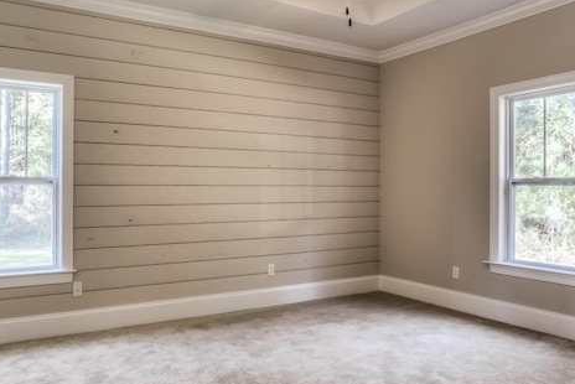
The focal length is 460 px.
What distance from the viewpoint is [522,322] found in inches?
159

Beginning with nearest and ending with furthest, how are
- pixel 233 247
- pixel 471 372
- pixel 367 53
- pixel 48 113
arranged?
pixel 471 372
pixel 48 113
pixel 233 247
pixel 367 53

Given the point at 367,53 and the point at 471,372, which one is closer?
the point at 471,372

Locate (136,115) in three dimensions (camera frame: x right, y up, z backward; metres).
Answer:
(-1.29, 0.65, -3.87)

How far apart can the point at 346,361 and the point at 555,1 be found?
10.6 ft

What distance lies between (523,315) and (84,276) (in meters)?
3.69

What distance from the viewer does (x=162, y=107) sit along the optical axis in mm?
4007

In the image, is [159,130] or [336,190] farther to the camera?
[336,190]

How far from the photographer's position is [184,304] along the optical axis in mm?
4091

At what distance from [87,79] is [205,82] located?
104 centimetres

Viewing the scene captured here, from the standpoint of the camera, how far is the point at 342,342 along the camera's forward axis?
355 centimetres

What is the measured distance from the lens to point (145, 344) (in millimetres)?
3362

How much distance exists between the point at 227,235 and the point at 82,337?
1531 mm

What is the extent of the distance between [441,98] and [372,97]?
88 cm

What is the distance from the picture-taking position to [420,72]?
4.98m

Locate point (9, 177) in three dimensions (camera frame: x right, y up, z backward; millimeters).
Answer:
(-2126, 109, -3390)

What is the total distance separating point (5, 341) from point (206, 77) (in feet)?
8.98

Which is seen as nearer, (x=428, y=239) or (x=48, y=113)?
(x=48, y=113)

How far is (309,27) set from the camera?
449 centimetres

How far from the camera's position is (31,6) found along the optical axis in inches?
136

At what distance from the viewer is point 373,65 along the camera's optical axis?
540cm

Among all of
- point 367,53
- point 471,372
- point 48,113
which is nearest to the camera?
point 471,372

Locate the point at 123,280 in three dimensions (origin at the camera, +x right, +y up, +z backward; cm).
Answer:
(-139, -75, -381)
